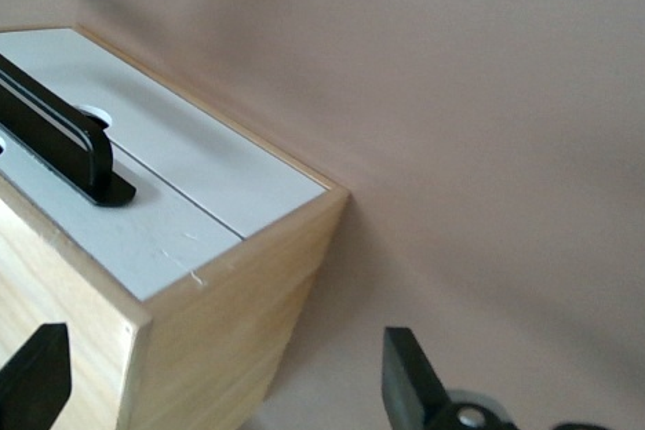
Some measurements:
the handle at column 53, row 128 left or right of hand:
Left.
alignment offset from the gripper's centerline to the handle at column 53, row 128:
Left by 12 cm / up by 5 cm.
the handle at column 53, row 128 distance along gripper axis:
18 cm.
